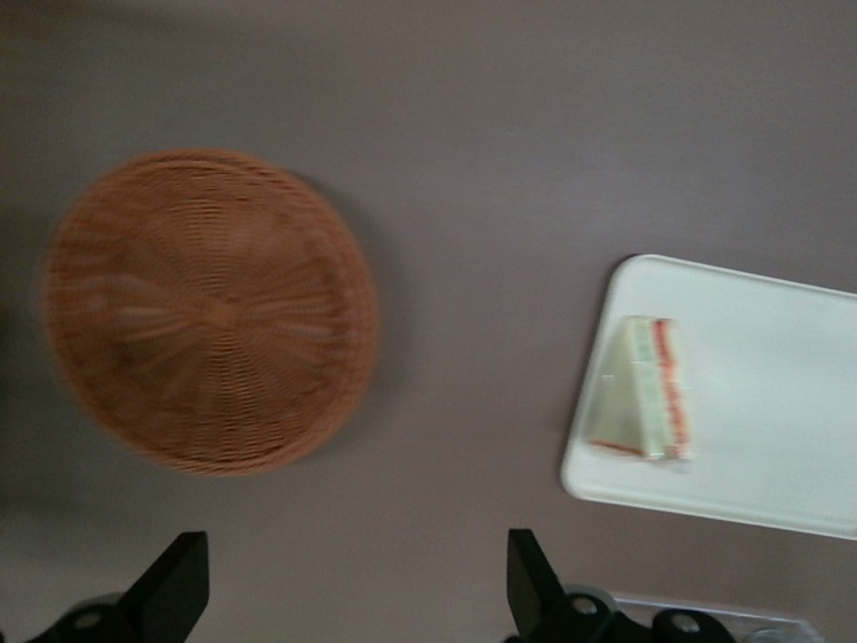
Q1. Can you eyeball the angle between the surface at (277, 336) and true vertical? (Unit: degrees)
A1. 85

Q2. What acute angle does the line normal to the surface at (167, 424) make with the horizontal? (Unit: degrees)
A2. 56

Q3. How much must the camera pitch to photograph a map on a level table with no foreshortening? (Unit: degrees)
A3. 10

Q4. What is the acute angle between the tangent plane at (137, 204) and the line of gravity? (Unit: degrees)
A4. 45

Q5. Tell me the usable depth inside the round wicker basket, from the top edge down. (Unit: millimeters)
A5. 41

